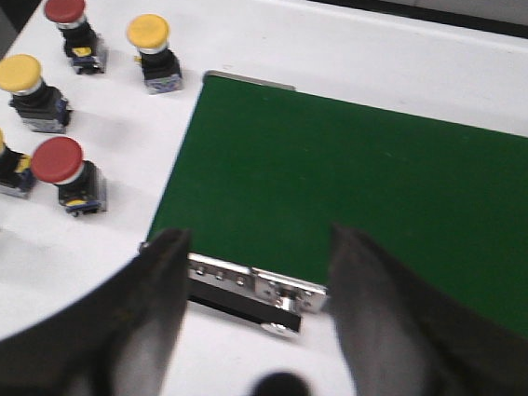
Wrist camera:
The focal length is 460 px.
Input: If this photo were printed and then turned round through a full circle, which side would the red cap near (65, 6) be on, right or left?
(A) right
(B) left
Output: (B) left
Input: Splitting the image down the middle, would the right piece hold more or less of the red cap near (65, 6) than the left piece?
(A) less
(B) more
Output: (A) less
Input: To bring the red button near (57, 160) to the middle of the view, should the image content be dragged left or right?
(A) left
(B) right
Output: (B) right
